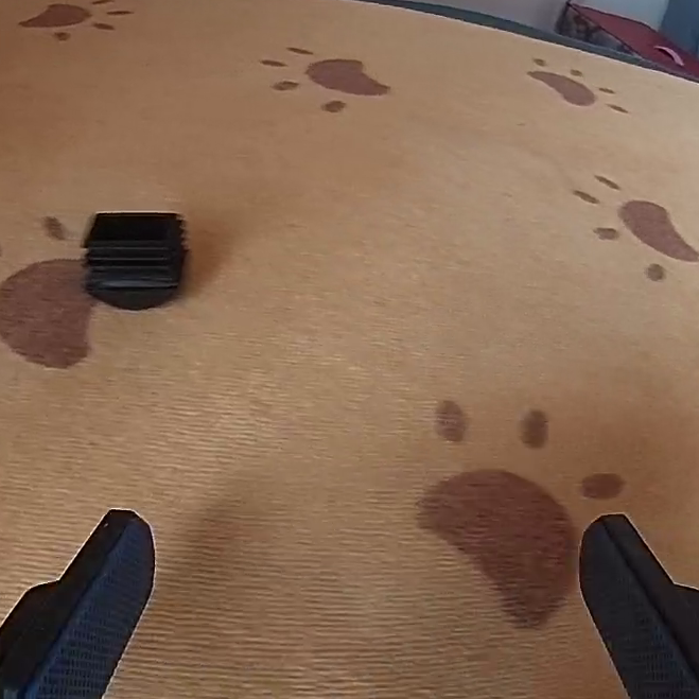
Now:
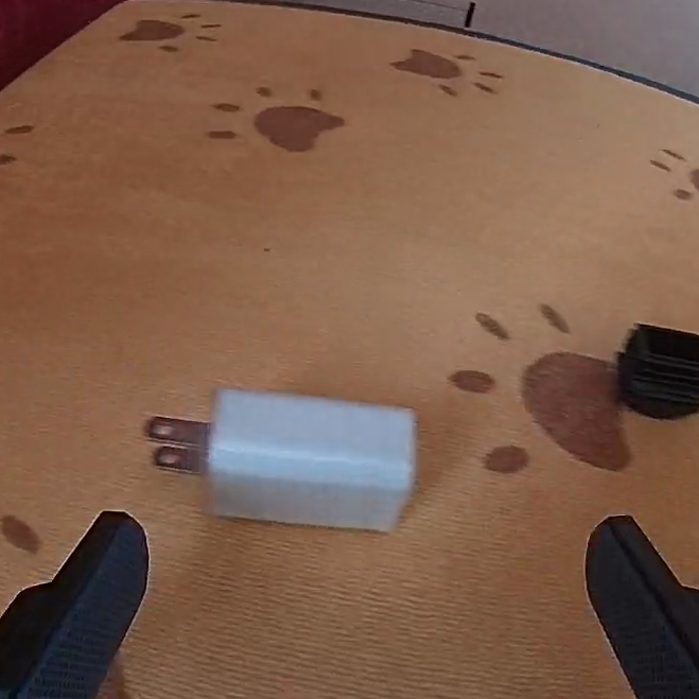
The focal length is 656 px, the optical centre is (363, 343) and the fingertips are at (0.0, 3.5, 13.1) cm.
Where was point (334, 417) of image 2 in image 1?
out of view
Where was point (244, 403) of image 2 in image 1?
out of view
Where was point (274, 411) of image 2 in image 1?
out of view
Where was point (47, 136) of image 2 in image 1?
out of view
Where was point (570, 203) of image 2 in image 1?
[134, 116]
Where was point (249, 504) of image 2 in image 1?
out of view
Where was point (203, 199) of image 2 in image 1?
out of view
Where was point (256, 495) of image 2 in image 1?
out of view
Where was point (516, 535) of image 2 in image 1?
out of view
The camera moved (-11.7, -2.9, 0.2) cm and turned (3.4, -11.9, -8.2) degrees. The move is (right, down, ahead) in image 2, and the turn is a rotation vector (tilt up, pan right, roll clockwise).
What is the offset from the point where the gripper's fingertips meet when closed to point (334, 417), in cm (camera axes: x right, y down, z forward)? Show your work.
Same point in image 1: out of view, so can't triangulate
Depth ≈ 13.8 cm
Right of the camera = (x - centre x) × depth / focal length = (334 - 363) × 13.8 / 656 = -0.6 cm
Down from the camera = (y - centre y) × depth / focal length = (417 - 343) × 13.8 / 656 = 1.6 cm
Offset = (right, down, depth) - fingertips = (-0.6, 1.6, 13.8) - (0.0, 3.5, 13.1) = (-0.6, -1.9, 0.7) cm
Would the fingertips close on that exact spot? maybe
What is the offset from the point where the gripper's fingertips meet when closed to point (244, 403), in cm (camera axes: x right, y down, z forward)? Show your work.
Same point in image 1: out of view, so can't triangulate
Depth ≈ 13.7 cm
Right of the camera = (x - centre x) × depth / focal length = (244 - 363) × 13.7 / 656 = -2.5 cm
Down from the camera = (y - centre y) × depth / focal length = (403 - 343) × 13.7 / 656 = 1.3 cm
Offset = (right, down, depth) - fingertips = (-2.5, 1.3, 13.7) - (0.0, 3.5, 13.1) = (-2.5, -2.2, 0.6) cm
Would the fingertips close on that exact spot? no
